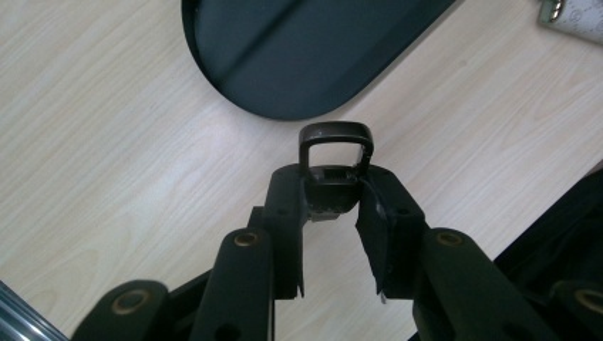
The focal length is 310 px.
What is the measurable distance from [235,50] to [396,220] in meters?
0.218

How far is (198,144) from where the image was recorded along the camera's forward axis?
0.253 m

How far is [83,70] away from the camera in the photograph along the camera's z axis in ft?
0.800

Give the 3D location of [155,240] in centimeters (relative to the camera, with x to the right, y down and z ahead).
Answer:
(-12.3, 5.9, 25.9)

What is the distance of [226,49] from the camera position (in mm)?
247

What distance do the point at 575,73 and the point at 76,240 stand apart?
17.70 inches

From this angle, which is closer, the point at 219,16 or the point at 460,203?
the point at 219,16

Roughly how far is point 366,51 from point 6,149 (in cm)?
30.1

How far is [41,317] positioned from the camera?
0.259m

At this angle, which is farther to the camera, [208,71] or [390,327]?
[390,327]

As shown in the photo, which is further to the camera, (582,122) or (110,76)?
(582,122)

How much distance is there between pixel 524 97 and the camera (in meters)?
0.266

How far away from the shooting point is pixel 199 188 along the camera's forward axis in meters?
0.257

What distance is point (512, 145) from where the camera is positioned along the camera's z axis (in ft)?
0.884

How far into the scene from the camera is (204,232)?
10.25 inches

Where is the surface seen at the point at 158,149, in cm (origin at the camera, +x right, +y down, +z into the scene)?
(-11.7, -1.7, 25.2)

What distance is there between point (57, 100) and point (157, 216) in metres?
0.121

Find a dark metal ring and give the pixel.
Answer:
[336, 149]
